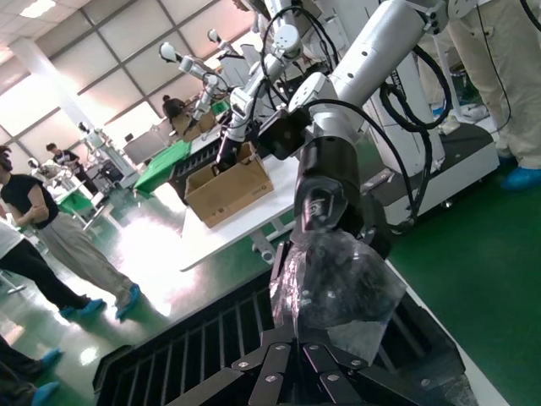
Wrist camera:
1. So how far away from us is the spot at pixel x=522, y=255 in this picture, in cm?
130.8 centimeters
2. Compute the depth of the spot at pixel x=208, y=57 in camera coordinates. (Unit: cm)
694.2 centimeters
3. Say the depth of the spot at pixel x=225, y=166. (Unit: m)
1.303 meters
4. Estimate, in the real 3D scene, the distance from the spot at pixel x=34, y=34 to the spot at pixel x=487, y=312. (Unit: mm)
8128 millimeters
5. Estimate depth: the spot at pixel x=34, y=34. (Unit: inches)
245.8 inches
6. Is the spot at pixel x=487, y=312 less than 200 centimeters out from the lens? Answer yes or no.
yes
